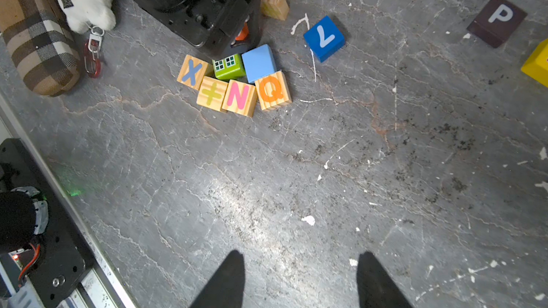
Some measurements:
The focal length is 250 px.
- Which side of the frame should the arm head for if it wants to avoid the plaid case at pixel (29, 13): right or left?
- right
- Should the camera pan right to bring the plaid case at pixel (29, 13) to the centre of the shot?
- no
- If you're looking at the blue cube at pixel (325, 39) in the image and want to look at the green block at pixel (229, 68) next, which way do you shift your gaze, left or right?
- left
- To slide the blue cube at pixel (325, 39) away from the green block at pixel (229, 68), which way should I push it, left or right, from the camera's view?
- right
